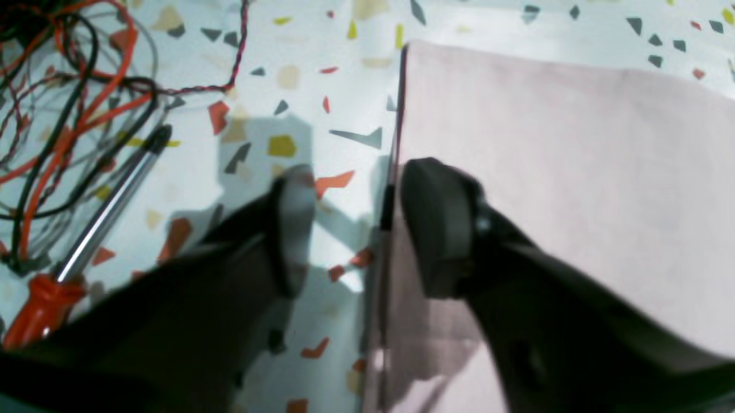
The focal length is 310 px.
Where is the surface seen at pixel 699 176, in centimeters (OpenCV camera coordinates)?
(13.9, -1.4, 13.1)

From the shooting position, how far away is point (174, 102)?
14.1 centimetres

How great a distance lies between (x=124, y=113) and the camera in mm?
138

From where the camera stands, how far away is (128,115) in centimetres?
13.8

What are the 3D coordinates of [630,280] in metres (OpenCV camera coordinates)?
(0.104, 0.029, 0.125)

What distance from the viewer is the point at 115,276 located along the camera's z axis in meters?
0.13

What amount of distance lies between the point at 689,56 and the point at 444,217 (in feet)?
0.53

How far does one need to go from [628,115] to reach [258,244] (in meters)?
0.16

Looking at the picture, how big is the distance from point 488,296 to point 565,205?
0.245 feet

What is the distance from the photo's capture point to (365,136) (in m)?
0.14

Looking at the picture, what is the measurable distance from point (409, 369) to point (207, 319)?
0.09m

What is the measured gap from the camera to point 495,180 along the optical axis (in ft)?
0.44

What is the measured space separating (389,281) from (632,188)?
111mm

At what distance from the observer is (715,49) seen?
0.465 ft

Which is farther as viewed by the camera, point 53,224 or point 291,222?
point 53,224

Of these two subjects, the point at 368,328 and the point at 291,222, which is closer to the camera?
the point at 291,222

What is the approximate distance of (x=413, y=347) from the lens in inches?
4.84

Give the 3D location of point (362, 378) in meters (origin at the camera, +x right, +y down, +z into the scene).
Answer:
(-0.005, 0.066, 0.121)

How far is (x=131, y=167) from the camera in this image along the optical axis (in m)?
0.13

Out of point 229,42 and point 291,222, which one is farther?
point 229,42
